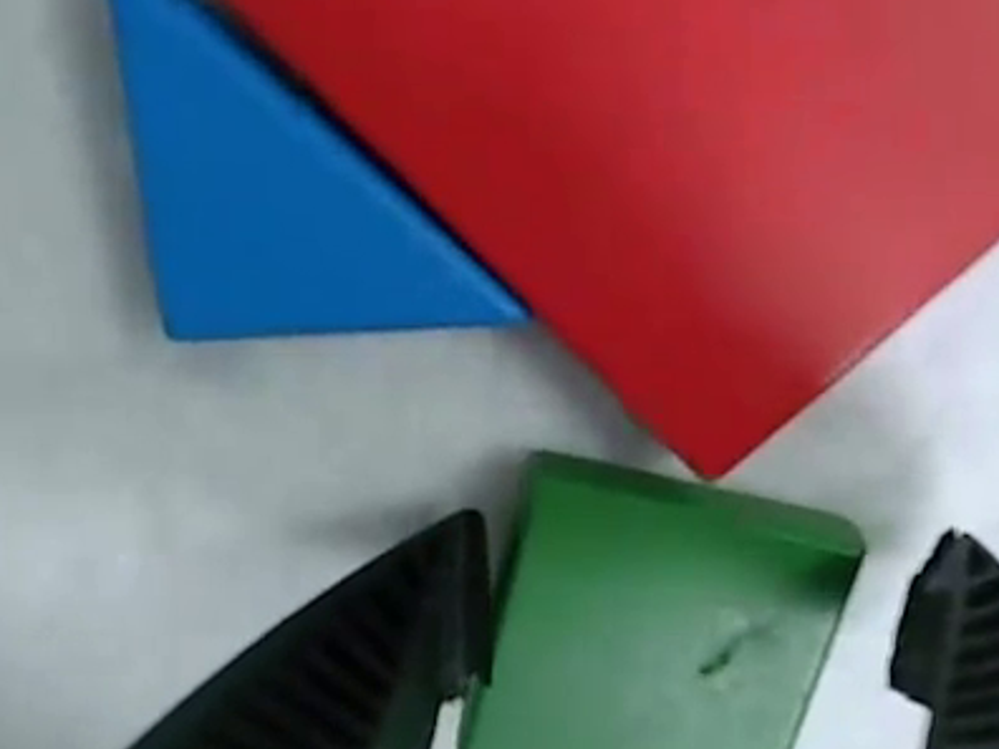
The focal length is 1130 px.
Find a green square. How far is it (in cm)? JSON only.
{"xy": [657, 674], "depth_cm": 12.0}
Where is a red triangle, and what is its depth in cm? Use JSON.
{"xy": [745, 160], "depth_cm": 10.4}
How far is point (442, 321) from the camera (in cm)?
10.7
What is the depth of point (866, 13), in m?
0.100
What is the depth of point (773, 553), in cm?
11.6
